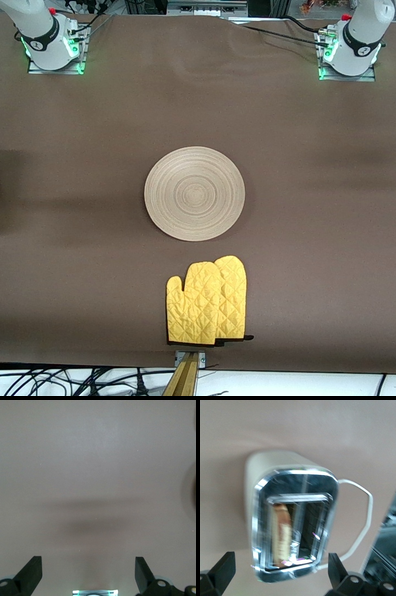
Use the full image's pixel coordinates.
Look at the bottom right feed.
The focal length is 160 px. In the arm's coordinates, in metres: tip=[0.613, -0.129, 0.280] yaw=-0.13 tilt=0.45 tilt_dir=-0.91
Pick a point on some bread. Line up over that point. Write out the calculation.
Bread: pixel (281, 534)
Going straight down, the gripper lands at: (265, 511)
Error right in the image ≈ 0.017 m
Error up in the image ≈ -0.032 m
Image right, in the arm's axes = (cos(yaw), sin(yaw)) = (cos(-0.13), sin(-0.13)) = (0.992, -0.130)
Image up, in the arm's axes = (-sin(yaw), cos(yaw)) = (0.130, 0.992)
Move = error right * image right + error up * image up = 0.017 * (0.992, -0.130) + (-0.032) * (0.130, 0.992) = (0.013, -0.034) m
New position = tip + move = (0.613, -0.129) + (0.013, -0.034) = (0.626, -0.163) m
Length of the move = sqrt(0.013^2 + (-0.034)^2) = 0.036 m
Already lined up (within 0.02 m)? 0.036 >= 0.02, so no
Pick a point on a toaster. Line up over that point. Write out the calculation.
Toaster: pixel (294, 518)
Going straight down, the gripper lands at: (265, 511)
Error right in the image ≈ 0.050 m
Error up in the image ≈ -0.024 m
Image right, in the arm's axes = (cos(yaw), sin(yaw)) = (cos(-0.13), sin(-0.13)) = (0.992, -0.130)
Image up, in the arm's axes = (-sin(yaw), cos(yaw)) = (0.130, 0.992)
Move = error right * image right + error up * image up = 0.050 * (0.992, -0.130) + (-0.024) * (0.130, 0.992) = (0.046, -0.030) m
New position = tip + move = (0.613, -0.129) + (0.046, -0.030) = (0.659, -0.159) m
Length of the move = sqrt(0.046^2 + (-0.030)^2) = 0.055 m
Already lined up (within 0.02 m)? 0.055 >= 0.02, so no
